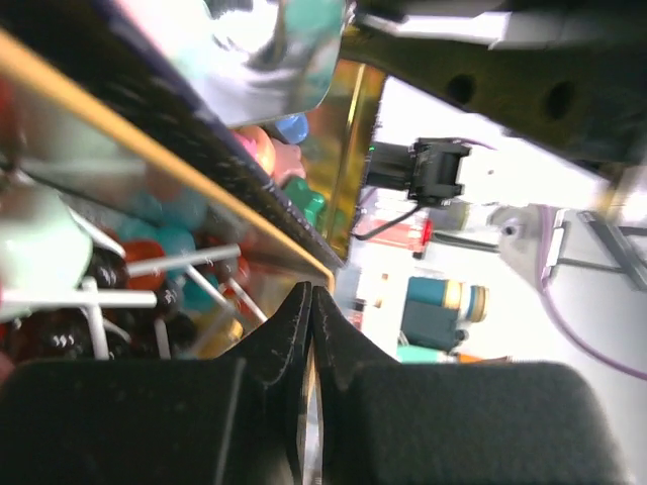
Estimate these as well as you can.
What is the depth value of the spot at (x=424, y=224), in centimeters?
Approx. 88.4 centimeters
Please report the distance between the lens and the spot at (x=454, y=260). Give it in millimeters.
Approx. 3051 millimeters
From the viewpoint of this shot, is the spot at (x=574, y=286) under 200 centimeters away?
Nope
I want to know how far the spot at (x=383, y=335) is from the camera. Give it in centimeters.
Approx. 241.3 centimeters
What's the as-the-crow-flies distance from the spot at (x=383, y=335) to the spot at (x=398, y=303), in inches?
Approx. 9.6 inches
